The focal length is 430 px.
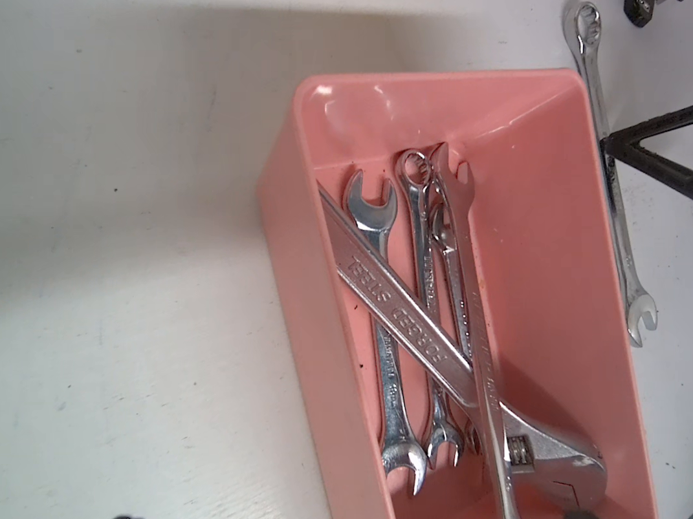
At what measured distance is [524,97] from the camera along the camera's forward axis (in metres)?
0.225

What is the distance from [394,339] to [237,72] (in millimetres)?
156

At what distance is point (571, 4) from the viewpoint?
35.3 cm

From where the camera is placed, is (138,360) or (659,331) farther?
(659,331)

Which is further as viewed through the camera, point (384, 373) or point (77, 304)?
point (384, 373)

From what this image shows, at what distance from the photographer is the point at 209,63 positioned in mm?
220

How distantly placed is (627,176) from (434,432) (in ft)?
0.916

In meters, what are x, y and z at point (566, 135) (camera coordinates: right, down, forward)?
(0.118, -0.062, 0.234)

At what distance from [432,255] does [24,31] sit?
0.216m

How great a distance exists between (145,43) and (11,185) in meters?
0.082

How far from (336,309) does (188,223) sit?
9.3 cm

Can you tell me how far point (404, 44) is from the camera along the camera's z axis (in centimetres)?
27.3

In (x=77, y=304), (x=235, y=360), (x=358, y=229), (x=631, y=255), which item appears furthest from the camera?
(x=631, y=255)

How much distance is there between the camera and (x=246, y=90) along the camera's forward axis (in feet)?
0.743

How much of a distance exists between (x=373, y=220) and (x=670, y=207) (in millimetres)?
329

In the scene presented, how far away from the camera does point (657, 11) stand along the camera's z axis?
41.6 cm

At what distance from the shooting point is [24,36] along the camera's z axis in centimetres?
18.7

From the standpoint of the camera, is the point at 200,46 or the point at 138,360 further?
the point at 200,46

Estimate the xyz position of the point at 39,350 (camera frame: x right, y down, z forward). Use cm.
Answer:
(-12.4, 3.5, 17.8)

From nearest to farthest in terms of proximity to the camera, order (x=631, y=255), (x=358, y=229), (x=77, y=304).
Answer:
(x=77, y=304) → (x=358, y=229) → (x=631, y=255)

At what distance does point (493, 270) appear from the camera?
0.282m

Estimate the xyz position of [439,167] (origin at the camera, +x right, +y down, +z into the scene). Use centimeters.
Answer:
(5.6, -5.1, 26.3)

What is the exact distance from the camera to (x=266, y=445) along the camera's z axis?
214mm
